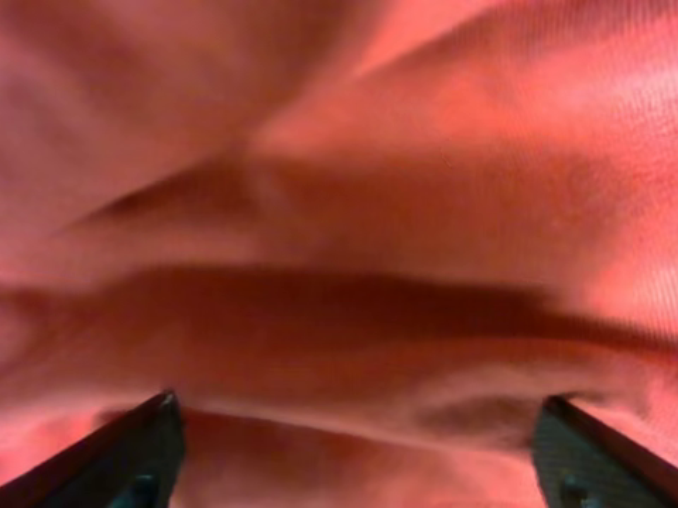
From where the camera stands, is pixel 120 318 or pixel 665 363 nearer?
pixel 665 363

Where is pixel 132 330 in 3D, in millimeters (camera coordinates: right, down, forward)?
(-51, 19, 115)

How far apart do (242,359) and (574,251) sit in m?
0.075

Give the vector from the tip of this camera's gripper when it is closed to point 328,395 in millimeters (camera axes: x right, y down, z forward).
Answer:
(-6, -3, 8)

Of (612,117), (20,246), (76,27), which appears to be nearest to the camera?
(612,117)

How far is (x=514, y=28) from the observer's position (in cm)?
7.5

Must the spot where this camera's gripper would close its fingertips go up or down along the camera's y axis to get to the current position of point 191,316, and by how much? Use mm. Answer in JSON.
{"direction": "up", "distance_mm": 20}

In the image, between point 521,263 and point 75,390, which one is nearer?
point 521,263

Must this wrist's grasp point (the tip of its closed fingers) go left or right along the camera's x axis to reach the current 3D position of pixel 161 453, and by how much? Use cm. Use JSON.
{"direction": "left", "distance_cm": 3.7}

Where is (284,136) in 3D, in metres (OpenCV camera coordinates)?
(-0.011, -0.023, 0.091)

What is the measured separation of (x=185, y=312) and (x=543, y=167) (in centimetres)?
8.4

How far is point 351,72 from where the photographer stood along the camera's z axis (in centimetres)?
8.3

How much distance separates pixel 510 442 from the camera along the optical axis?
0.320ft

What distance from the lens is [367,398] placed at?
10.0 centimetres

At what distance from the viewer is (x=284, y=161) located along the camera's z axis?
93 mm

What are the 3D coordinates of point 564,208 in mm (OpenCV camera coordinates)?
(41, -8, 82)

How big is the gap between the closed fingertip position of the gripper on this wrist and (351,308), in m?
0.023

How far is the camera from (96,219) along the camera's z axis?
0.360 feet

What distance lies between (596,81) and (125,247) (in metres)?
0.104

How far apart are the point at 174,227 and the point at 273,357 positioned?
0.121 ft

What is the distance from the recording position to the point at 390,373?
3.87 inches

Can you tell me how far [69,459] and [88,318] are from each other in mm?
59

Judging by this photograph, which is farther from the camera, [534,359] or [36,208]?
[36,208]

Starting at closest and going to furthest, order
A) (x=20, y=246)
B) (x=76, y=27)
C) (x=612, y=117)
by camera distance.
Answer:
(x=612, y=117) < (x=76, y=27) < (x=20, y=246)

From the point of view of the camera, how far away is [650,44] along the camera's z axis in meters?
0.070

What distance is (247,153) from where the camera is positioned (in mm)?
94

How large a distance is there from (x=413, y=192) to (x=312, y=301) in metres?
0.033
